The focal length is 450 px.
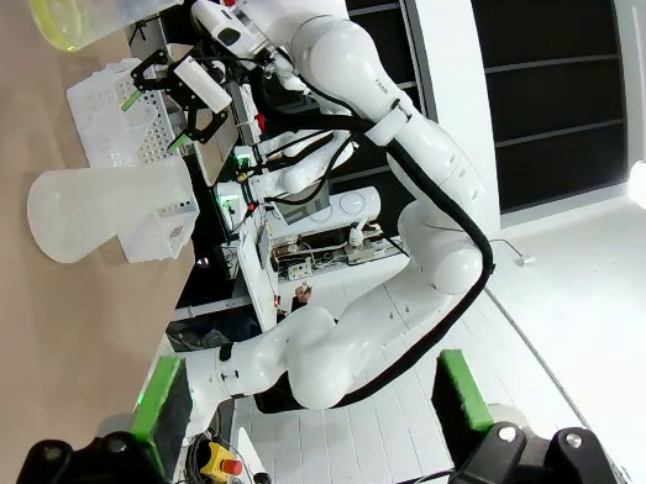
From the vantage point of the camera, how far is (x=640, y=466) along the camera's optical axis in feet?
6.530

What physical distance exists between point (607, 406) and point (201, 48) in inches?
125.58

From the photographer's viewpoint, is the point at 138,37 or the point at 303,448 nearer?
the point at 303,448

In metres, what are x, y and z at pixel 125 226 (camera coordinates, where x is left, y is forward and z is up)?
(0.202, 0.427, 0.016)

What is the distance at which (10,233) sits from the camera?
351 millimetres

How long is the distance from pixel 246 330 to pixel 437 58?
3321mm

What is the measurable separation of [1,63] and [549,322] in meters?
3.887

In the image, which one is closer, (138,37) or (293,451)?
(293,451)

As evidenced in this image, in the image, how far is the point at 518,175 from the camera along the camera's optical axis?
4.790 metres

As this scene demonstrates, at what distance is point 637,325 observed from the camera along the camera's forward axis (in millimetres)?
2974

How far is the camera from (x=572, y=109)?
4466 mm

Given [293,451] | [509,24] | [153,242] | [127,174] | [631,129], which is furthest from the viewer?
[631,129]

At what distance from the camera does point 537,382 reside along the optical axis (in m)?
2.954

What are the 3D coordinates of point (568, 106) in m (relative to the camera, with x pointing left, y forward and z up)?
(-2.842, 4.455, 1.550)

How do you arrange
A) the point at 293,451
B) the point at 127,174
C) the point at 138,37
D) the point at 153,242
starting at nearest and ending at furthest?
the point at 127,174 → the point at 153,242 → the point at 293,451 → the point at 138,37

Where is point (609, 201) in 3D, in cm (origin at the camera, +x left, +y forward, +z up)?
(-352.8, 470.1, 48.7)

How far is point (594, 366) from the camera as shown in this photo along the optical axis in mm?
2830

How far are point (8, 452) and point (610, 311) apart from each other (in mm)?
4034

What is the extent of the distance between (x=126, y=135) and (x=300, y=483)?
2.849m

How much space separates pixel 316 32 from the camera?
497mm

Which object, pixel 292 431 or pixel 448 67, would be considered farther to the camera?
pixel 448 67

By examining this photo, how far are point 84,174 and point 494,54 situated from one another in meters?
4.710

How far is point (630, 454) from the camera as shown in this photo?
2.090 metres
